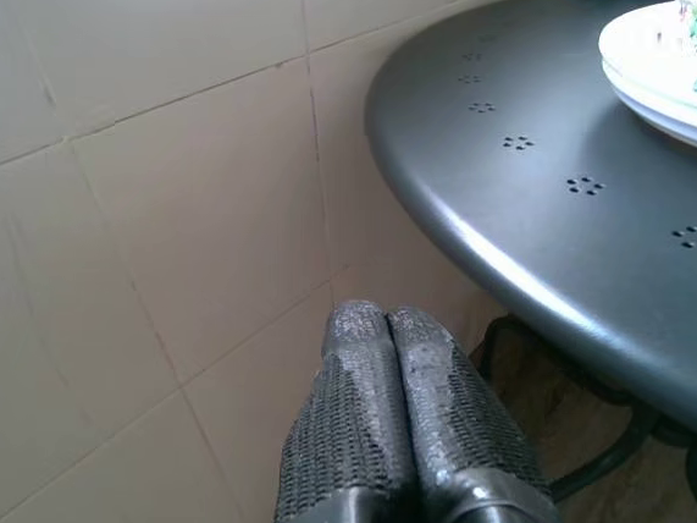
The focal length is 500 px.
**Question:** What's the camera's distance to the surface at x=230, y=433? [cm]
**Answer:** Approximately 55.0 cm.

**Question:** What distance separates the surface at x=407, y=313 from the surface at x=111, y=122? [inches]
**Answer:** It's about 12.0 in.

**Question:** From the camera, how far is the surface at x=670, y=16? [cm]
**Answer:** Depth: 30.4 cm.

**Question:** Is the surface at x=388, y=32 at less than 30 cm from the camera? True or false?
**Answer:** false

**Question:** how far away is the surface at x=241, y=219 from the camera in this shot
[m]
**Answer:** Somewhere near 0.443 m.

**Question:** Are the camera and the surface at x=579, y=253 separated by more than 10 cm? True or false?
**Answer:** true

